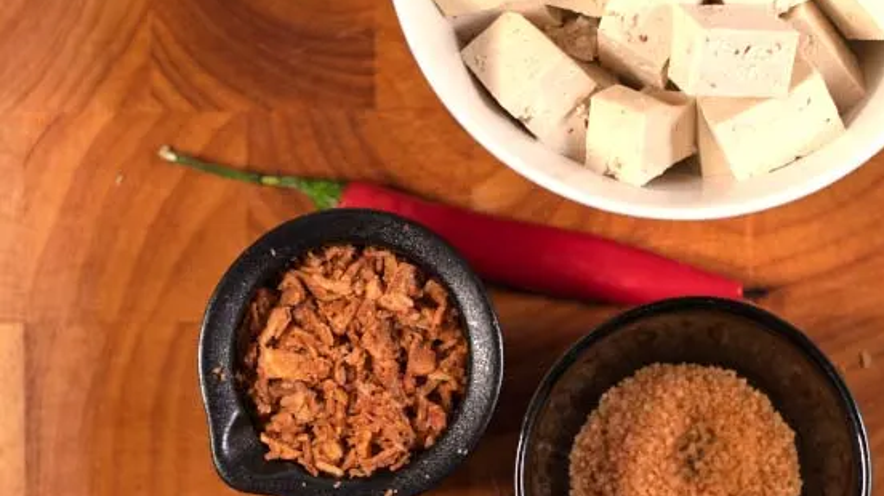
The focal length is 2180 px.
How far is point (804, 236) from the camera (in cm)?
55.8
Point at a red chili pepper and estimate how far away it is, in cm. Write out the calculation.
Pixel: (510, 242)
Endpoints: (159, 151), (740, 295)
Size in the image = √((740 − 159)² + (295 − 151)²) = 599 px
Actual size ≈ 15.1 cm
Distance from the camera = focal length × actual size / size in the image = 2180 × 15.1 / 599 = 55.0 cm
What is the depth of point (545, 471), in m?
0.540
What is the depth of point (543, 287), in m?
0.552
